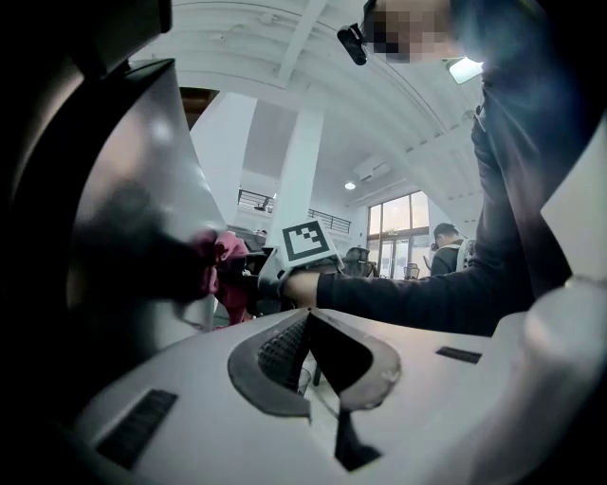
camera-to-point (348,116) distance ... 1.2 meters.
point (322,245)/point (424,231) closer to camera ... Point (322,245).
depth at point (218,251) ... 0.2 meters.
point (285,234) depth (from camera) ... 0.2 meters.
